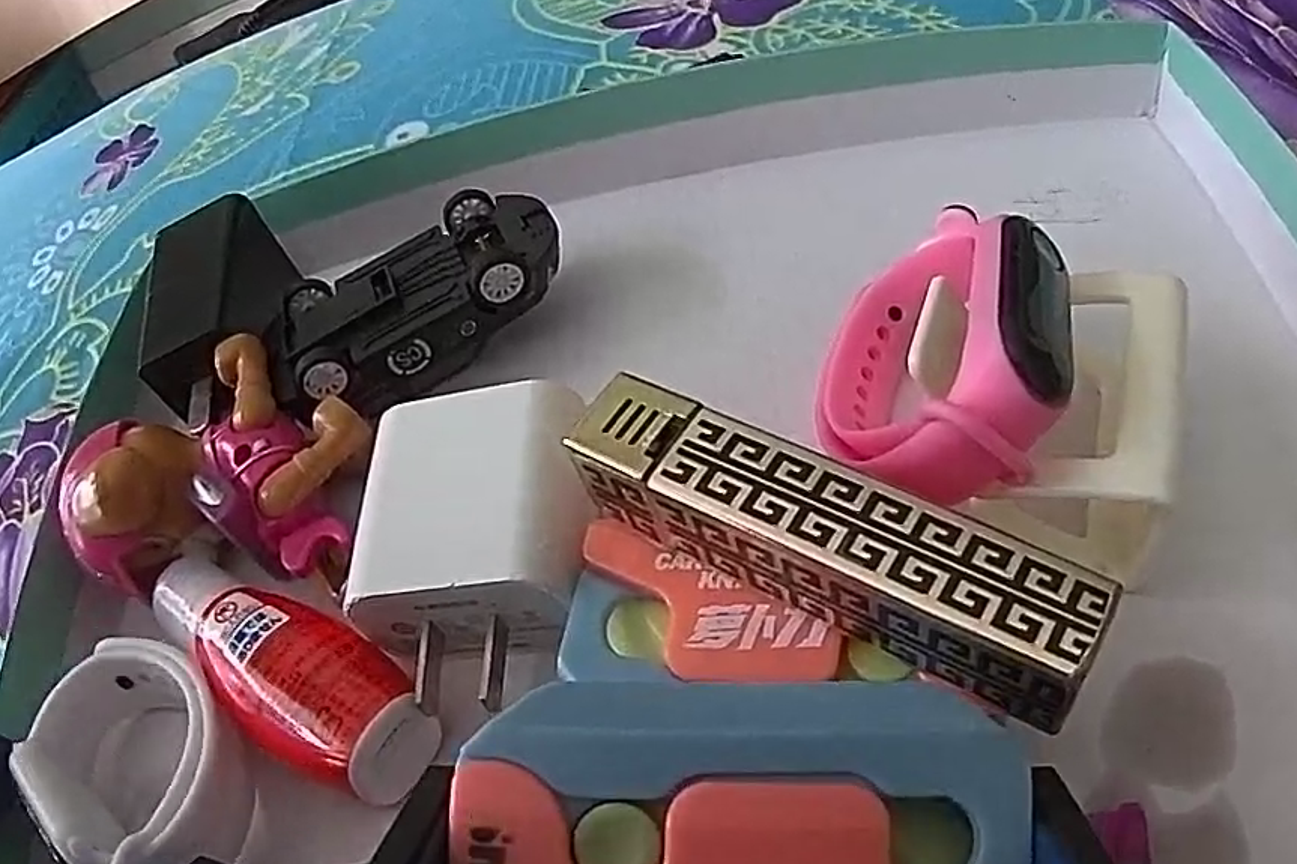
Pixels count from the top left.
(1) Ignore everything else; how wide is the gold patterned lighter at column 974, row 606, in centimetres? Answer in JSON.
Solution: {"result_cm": 2.1}
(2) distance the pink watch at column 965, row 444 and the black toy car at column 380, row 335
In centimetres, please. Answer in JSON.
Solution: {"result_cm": 12.6}
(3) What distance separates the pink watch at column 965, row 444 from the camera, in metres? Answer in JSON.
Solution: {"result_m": 0.129}
